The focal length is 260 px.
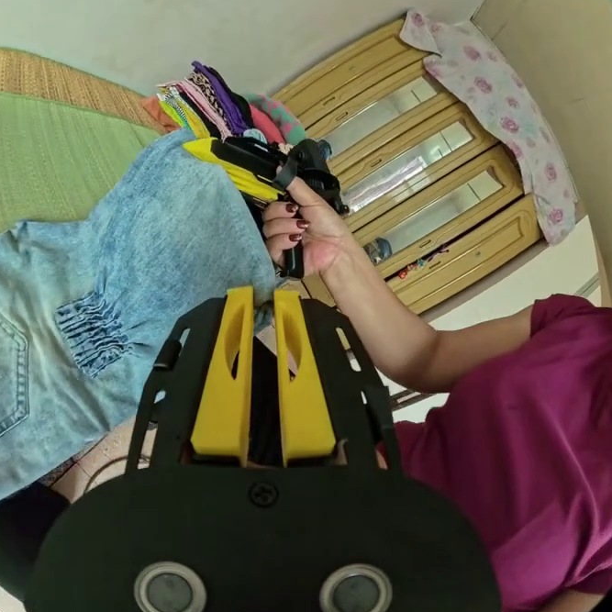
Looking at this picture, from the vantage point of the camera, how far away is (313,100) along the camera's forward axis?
89.99 inches

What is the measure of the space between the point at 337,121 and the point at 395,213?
3.930 ft

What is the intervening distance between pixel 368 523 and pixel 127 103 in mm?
1976

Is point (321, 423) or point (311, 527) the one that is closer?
point (311, 527)

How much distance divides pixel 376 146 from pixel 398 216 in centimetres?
82.0

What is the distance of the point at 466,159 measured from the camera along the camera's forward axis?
7.736 ft

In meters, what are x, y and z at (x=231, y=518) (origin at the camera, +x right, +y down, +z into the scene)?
(-0.014, 0.045, 0.042)

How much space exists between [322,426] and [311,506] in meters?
0.025

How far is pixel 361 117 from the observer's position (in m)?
2.369

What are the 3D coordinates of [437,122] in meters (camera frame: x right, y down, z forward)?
(1.532, -1.976, 2.263)

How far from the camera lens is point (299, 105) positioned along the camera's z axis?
232.1 centimetres

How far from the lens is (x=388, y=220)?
9.334 feet

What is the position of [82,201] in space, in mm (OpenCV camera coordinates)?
(-740, -359, 610)

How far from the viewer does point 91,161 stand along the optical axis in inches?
27.10

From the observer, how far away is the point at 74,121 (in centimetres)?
64.2

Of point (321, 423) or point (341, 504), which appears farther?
point (321, 423)

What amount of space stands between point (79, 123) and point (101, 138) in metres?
0.136

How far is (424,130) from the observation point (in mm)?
2319

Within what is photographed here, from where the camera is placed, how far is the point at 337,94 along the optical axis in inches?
87.96

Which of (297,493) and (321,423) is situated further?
(321,423)
